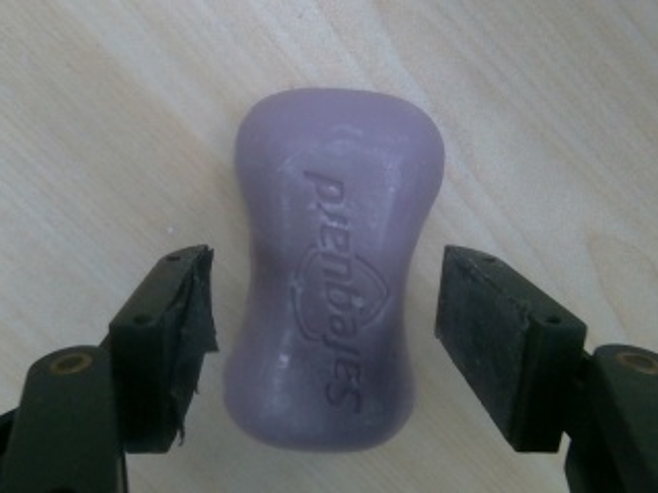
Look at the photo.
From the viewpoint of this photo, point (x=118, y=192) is 5.0 in away.
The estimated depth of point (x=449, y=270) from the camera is 3.9 in.
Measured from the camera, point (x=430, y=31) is 5.1 in away.
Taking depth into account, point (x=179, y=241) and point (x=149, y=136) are 1.3 in apart.
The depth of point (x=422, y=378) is 5.8 in.
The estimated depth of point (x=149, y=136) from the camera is 5.0 in.
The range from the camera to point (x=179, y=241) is 5.2 in.
